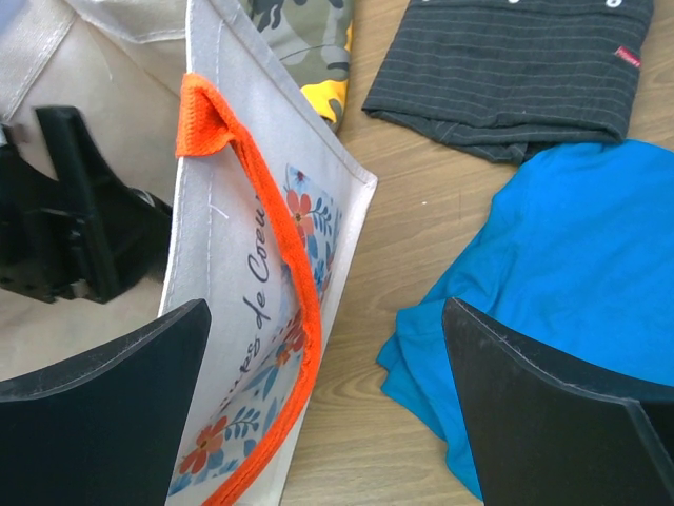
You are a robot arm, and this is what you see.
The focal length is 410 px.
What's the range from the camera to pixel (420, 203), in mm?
408 millimetres.

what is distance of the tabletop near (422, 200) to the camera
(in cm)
40.8 centimetres.

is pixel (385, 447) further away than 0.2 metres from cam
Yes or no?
Yes.

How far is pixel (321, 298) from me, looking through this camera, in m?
0.362 metres.

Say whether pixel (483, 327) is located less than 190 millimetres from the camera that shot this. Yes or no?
Yes.

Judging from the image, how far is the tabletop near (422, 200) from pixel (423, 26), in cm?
19.1 centimetres.

